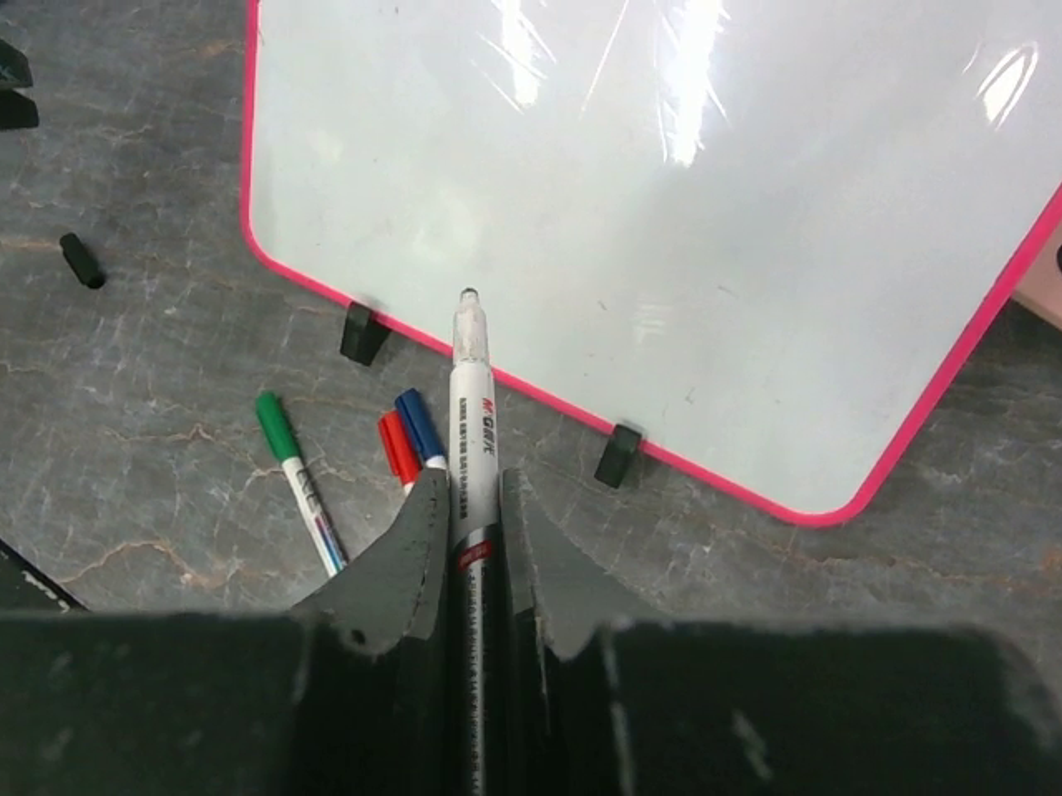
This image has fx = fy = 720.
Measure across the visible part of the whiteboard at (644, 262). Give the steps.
Real size ≈ 35.0 cm
Edges: (266, 262), (1026, 262)
Apparent size = 1026 − 266 = 760 px
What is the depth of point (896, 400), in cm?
27.7
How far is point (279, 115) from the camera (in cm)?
36.3
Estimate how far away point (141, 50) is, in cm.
50.8
